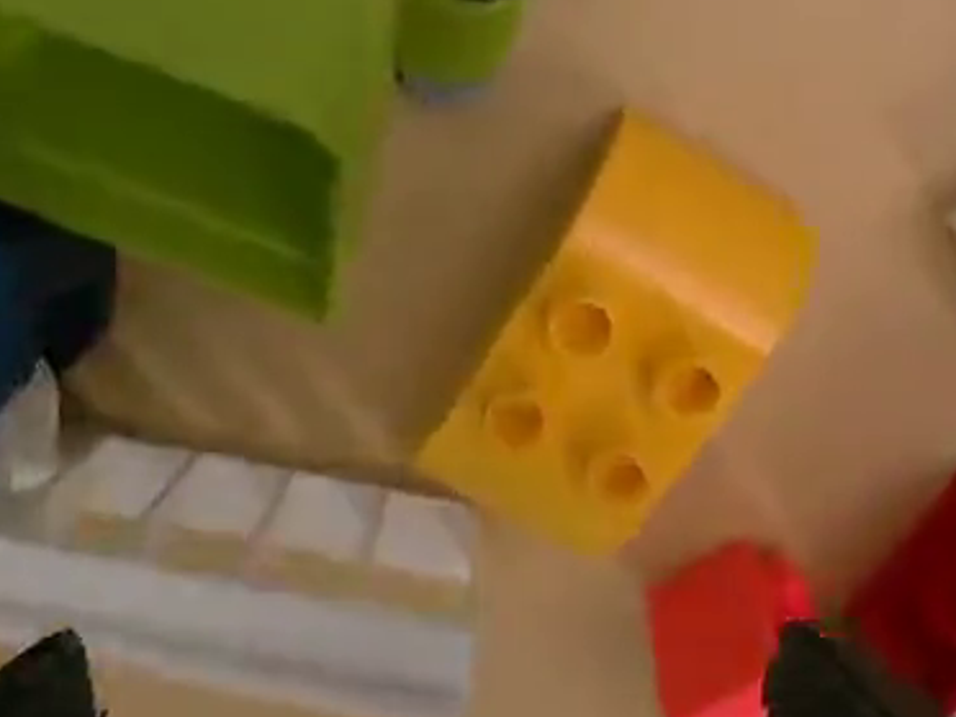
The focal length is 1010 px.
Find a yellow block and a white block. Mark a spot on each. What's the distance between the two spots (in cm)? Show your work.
Yellow block: pixel (625, 335), depth ≈ 13.1 cm
White block: pixel (142, 579), depth ≈ 13.2 cm
Difference across the image ≈ 7.1 cm
Depth difference = 13.2 − 13.1 = 0.1 cm
Distance = √(difference across the image² + depth difference²) = √(7.1² + 0.1²) = 7.1 cm
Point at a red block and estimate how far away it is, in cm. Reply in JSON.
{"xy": [718, 659], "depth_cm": 14.6}
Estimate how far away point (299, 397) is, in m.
0.16
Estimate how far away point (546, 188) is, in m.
0.15
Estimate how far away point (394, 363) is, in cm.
15.9
